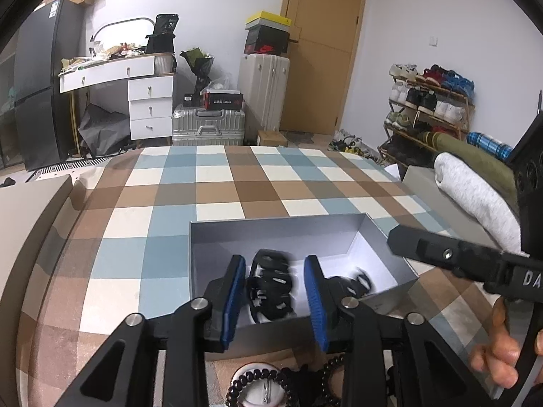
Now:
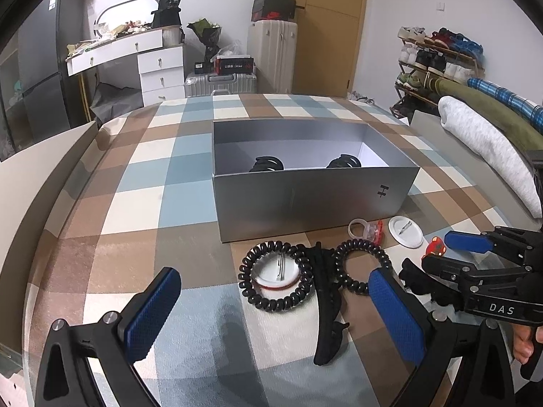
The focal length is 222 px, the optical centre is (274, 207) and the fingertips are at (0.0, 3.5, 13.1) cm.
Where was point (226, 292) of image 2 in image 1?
out of view
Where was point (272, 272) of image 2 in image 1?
[258, 395]
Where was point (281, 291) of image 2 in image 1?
out of view
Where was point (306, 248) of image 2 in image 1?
[292, 371]
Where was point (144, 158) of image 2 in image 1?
[118, 232]
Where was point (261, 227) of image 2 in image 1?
[245, 351]
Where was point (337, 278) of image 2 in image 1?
[322, 399]
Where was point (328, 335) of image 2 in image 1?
out of view
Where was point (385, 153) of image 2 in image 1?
[382, 252]
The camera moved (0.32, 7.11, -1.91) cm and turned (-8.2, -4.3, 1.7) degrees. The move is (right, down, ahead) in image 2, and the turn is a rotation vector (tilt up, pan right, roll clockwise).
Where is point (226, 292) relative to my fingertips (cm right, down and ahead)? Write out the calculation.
Same point in image 1: out of view, so can't triangulate
Estimated depth: about 14.2 cm
Right of the camera: about -3.3 cm
Down from the camera: about 5.8 cm
Offset = (right, down, depth) - fingertips = (-3.3, 5.8, 14.2) - (0.0, 3.5, 13.1) = (-3.3, 2.3, 1.1) cm
Between the fingers? no
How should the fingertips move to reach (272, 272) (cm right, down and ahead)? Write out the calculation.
Same point in image 1: (258, 395)
Lens distortion: too large to triangulate
Estimated depth: about 15.4 cm
Right of the camera: about -0.1 cm
Down from the camera: about 4.7 cm
Offset = (right, down, depth) - fingertips = (-0.1, 4.7, 15.4) - (0.0, 3.5, 13.1) = (-0.1, 1.2, 2.3) cm
Between the fingers? no
